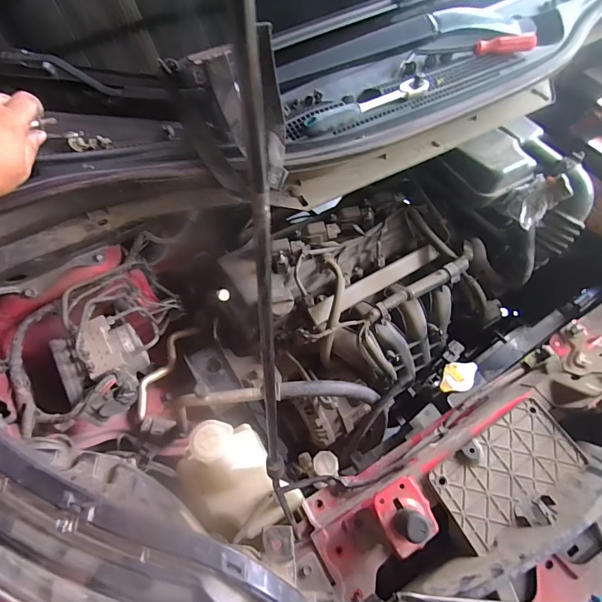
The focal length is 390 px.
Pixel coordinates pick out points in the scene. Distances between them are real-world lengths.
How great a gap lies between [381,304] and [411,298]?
56 mm

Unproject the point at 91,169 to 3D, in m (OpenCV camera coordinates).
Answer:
(-0.239, -0.149, 0.449)

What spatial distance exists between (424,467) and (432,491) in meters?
0.028

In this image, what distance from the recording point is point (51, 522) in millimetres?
343

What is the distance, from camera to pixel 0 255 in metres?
0.499

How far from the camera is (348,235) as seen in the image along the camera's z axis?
763 millimetres

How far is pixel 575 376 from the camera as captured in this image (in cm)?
54.7

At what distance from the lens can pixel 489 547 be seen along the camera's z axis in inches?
17.83

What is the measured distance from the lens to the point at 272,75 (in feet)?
1.426

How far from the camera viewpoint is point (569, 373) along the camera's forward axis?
21.84 inches

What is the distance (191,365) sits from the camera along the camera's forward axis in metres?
0.694

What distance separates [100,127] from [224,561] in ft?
1.642

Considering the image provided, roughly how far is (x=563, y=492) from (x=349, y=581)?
28.1 cm

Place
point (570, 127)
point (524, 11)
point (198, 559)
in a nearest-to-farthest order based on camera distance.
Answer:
point (198, 559) < point (524, 11) < point (570, 127)

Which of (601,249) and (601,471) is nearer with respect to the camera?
(601,471)

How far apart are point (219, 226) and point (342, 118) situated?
0.505m

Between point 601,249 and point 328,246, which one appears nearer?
point 328,246

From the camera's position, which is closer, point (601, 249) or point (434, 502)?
point (434, 502)

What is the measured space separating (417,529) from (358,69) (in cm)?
58.1

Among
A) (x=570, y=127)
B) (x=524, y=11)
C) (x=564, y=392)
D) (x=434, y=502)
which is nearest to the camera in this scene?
(x=434, y=502)

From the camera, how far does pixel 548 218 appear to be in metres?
0.709

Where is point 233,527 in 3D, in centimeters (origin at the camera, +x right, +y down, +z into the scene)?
(-8.9, 29.8, 51.9)

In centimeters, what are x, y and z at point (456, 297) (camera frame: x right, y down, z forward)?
(31.1, -0.8, 79.0)
